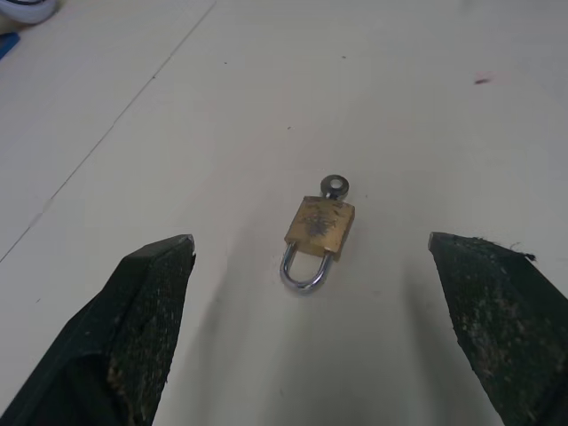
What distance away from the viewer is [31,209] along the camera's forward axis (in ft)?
0.709

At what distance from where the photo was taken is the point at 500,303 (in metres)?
0.069

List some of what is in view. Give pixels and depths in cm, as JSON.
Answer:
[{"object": "key", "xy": [334, 186], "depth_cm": 15.6}]

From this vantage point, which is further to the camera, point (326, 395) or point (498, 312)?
point (326, 395)

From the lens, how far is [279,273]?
14.5 centimetres

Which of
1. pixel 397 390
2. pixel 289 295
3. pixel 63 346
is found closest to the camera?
pixel 63 346

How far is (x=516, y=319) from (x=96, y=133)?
0.848 feet

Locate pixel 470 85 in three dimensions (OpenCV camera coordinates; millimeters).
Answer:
(91, -63, 167)

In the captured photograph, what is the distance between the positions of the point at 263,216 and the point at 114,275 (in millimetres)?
95

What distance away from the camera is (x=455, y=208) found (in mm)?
137

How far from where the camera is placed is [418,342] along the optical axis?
116 mm

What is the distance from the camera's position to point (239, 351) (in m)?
0.132

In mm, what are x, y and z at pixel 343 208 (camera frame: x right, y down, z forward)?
(24, -3, 141)

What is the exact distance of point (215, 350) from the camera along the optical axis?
13.4cm

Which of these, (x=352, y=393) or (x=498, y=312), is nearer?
(x=498, y=312)

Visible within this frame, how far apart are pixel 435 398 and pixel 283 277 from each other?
0.066 metres

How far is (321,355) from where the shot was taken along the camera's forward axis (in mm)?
123
